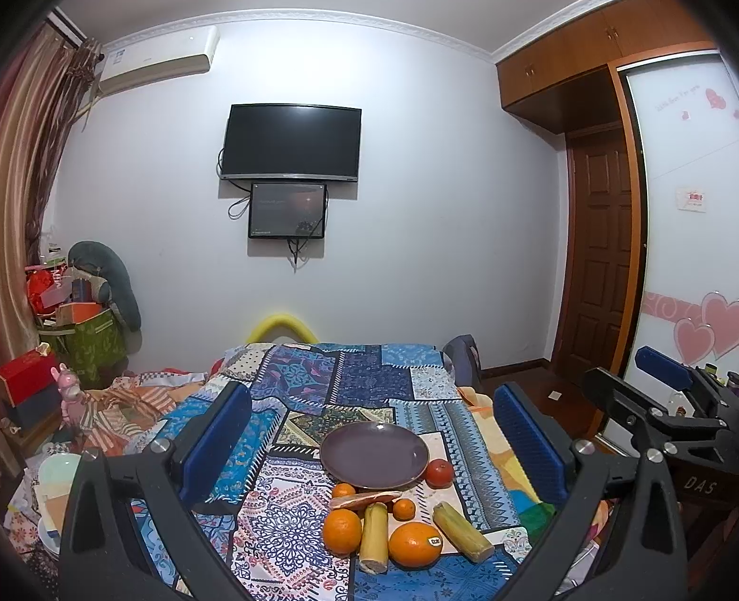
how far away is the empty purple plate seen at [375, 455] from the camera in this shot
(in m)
Close to 0.478m.
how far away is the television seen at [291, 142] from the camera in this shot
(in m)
Close to 1.309m.
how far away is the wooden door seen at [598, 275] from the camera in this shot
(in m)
Close to 1.643m.
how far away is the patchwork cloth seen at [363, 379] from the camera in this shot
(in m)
Close to 0.777m.
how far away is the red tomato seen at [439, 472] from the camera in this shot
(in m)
Close to 0.404m.
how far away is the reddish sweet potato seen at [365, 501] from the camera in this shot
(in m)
Close to 0.331m.
